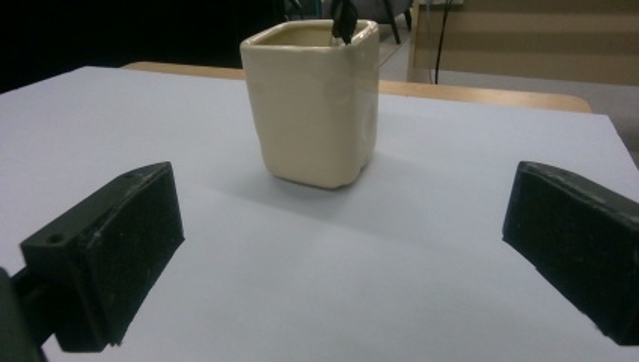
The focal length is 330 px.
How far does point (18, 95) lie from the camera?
509 millimetres

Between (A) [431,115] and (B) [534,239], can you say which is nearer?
(B) [534,239]

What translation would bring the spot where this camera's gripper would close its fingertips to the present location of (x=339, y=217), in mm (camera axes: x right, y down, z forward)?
(6, 20, 123)

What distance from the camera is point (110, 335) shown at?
0.062 m

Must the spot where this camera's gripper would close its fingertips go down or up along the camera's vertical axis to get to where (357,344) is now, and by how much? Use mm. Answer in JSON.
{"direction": "down", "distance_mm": 74}

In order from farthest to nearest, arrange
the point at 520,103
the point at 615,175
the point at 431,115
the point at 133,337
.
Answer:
1. the point at 520,103
2. the point at 431,115
3. the point at 615,175
4. the point at 133,337

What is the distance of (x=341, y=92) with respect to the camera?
0.208 metres

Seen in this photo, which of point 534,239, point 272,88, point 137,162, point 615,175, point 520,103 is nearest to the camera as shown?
point 534,239

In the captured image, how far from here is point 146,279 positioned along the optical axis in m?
0.073

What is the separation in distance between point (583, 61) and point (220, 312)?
161.0 centimetres

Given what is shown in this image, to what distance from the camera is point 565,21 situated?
1209mm

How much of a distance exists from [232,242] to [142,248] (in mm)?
157

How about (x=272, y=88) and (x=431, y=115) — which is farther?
(x=431, y=115)

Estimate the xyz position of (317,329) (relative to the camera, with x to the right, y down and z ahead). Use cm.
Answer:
(-0.1, 7.7, 16.9)

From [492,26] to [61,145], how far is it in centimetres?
148.7

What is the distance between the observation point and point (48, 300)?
0.056m

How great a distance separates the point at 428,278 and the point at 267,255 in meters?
0.100

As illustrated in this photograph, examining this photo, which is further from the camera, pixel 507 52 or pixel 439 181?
pixel 507 52

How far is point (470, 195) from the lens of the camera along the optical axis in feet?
0.801

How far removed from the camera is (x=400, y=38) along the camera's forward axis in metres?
3.309

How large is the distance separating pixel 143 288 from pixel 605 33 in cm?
164.6

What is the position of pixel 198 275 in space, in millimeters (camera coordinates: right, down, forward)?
(-75, 59, 204)

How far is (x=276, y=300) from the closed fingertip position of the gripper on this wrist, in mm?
101

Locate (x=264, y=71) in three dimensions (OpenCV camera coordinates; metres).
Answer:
(-0.036, -0.072, 0.215)

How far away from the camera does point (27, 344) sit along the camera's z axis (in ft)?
0.146

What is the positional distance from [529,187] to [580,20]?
5.070ft

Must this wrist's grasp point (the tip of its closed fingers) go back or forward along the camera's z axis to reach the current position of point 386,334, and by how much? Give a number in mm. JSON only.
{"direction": "forward", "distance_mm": 51}
